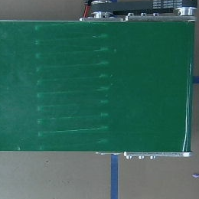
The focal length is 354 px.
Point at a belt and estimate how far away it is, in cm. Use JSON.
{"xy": [27, 83], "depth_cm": 40.5}
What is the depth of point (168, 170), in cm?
49.1
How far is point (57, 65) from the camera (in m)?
0.403
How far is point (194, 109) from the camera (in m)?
0.481
